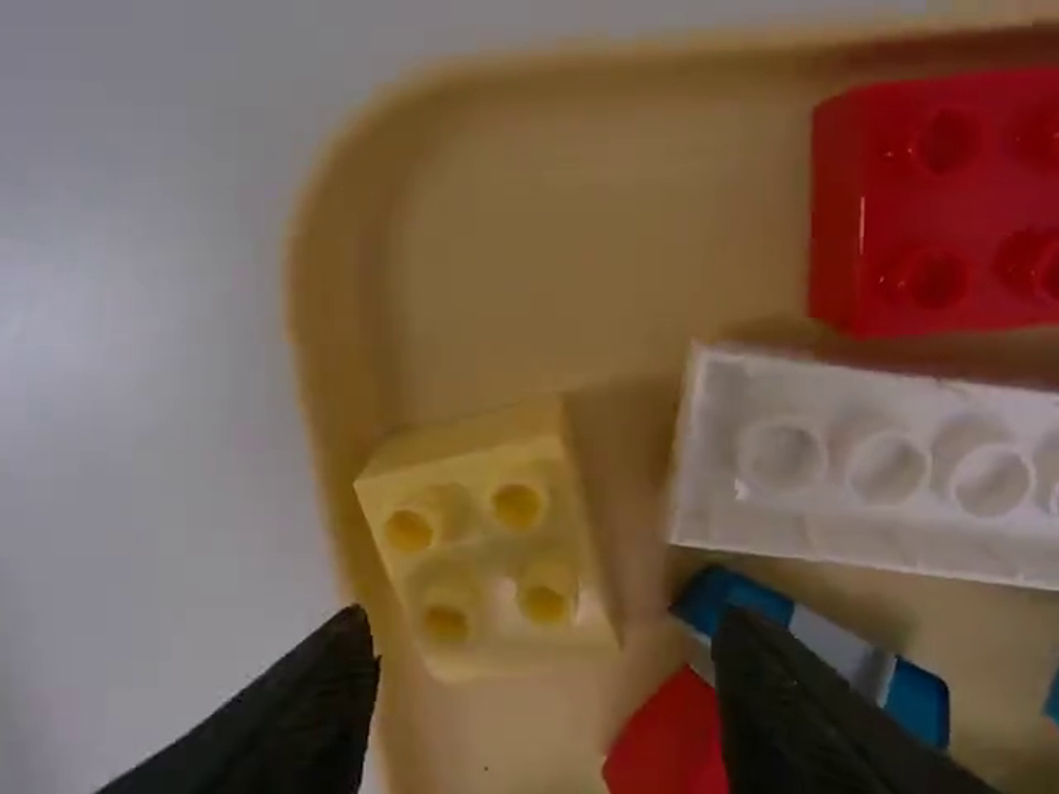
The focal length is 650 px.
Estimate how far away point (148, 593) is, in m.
0.13
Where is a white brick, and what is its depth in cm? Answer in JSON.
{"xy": [877, 467], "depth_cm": 10.1}
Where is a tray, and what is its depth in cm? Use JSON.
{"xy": [581, 215], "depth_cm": 10.3}
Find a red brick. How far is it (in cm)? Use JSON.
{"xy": [927, 209], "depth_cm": 8.4}
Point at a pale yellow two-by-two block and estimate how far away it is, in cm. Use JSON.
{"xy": [493, 546], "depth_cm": 10.0}
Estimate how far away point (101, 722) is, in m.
0.14
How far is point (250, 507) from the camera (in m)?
0.12
